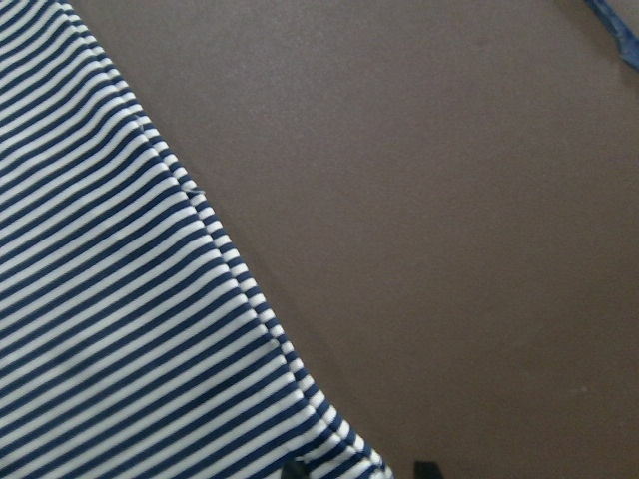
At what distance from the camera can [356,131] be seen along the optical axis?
17.5cm

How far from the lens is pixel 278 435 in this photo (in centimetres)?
15.1

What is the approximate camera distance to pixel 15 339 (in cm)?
16.6

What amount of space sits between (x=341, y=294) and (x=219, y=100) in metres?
0.09

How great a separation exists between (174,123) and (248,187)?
4.0cm

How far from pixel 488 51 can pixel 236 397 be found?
0.16 m

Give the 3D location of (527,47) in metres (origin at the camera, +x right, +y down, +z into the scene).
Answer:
(0.079, -0.073, 0.176)

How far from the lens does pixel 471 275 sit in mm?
163

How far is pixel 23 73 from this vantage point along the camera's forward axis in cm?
18.6

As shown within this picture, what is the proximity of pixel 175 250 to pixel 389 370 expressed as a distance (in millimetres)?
87

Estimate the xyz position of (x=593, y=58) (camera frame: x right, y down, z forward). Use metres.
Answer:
(0.103, -0.068, 0.173)

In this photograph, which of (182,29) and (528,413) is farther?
(182,29)

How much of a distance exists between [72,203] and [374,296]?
0.389 ft

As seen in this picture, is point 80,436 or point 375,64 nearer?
point 80,436

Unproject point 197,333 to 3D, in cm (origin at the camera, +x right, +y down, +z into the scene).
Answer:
(-4.3, 3.3, 16.0)

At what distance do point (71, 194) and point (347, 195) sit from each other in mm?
105

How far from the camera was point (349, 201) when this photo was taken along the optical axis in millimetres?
171

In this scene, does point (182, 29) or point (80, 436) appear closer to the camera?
point (80, 436)

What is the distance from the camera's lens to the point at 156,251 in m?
0.17

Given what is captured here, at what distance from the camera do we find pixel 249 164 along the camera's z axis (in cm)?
17.6

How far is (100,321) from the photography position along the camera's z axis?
0.17 meters
